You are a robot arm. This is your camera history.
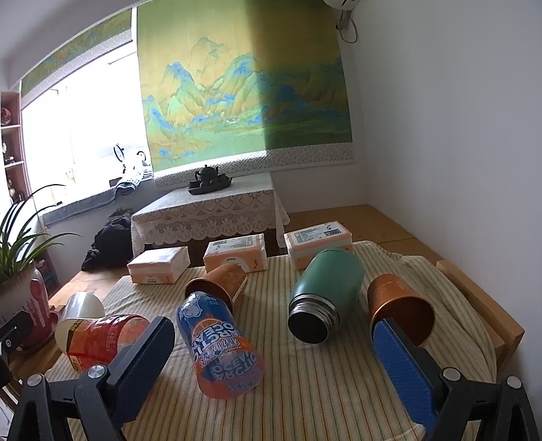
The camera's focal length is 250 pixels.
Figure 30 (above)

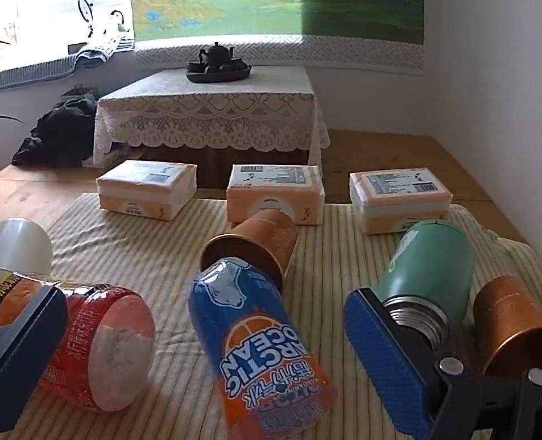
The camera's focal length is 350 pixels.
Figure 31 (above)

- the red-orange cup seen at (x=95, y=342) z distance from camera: 164 mm
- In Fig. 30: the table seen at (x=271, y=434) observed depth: 161 mm
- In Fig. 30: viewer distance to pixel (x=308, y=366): 234 mm
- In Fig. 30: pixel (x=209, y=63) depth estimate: 1509 mm
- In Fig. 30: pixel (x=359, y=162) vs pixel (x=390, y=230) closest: Pixel (x=390, y=230)
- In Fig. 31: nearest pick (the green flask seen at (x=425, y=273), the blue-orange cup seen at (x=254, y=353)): The blue-orange cup
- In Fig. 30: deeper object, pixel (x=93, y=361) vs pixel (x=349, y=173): Pixel (x=349, y=173)
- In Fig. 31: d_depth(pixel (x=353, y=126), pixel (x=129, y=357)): 1546 mm
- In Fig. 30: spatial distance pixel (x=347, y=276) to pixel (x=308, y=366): 113 mm
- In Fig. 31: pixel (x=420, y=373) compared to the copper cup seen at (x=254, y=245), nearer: Pixel (x=420, y=373)
